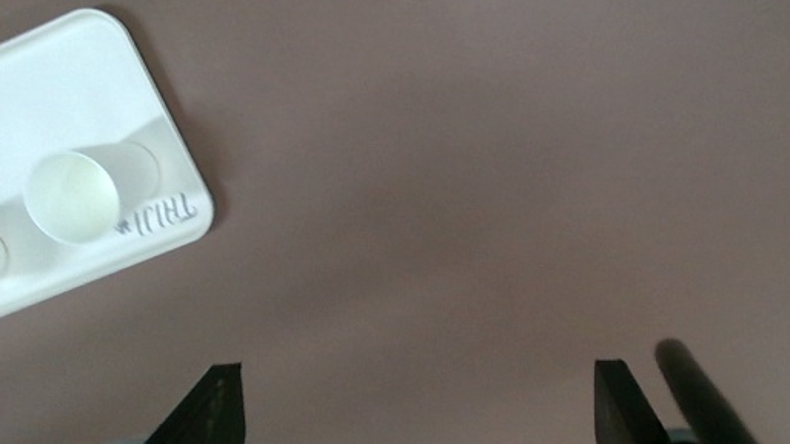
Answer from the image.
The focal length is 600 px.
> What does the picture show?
A white tray holding a white cup sits at the left on a brownish surface, with dark gripper fingers at the bottom edge.
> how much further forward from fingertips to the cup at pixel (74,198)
About 32.2 cm, forward only.
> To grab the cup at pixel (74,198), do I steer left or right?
left
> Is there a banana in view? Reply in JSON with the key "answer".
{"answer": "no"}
